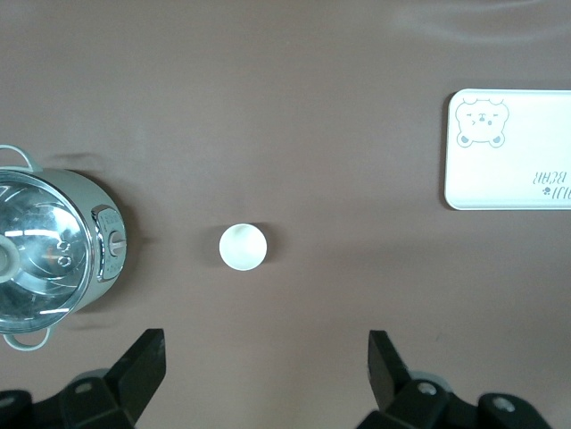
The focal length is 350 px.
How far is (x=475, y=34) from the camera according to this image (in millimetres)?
626

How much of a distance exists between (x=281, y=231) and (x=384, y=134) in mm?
261

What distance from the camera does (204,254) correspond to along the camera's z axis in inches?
25.44

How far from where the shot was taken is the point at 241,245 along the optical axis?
0.568 m

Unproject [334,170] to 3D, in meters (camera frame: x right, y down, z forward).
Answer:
(0.085, -0.089, 0.641)

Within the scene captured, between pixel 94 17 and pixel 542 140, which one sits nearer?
pixel 94 17

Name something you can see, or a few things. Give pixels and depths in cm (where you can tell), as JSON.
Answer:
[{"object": "tray", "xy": [514, 148], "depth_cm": 64.9}, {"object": "glass lid", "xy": [50, 254]}]

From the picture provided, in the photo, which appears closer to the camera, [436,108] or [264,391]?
[436,108]

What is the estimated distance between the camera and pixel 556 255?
2.230 ft

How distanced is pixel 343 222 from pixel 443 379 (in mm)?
386

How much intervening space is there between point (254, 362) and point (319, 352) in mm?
129

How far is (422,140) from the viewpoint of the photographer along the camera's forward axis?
64.2 cm

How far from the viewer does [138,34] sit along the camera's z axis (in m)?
0.598

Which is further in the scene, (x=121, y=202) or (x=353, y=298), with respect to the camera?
(x=353, y=298)

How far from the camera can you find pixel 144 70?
1.985 ft

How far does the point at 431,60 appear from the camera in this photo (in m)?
0.628

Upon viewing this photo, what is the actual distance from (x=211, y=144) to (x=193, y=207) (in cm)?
12.0

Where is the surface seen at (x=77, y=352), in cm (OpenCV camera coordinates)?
(-40.4, 25.6, 65.5)
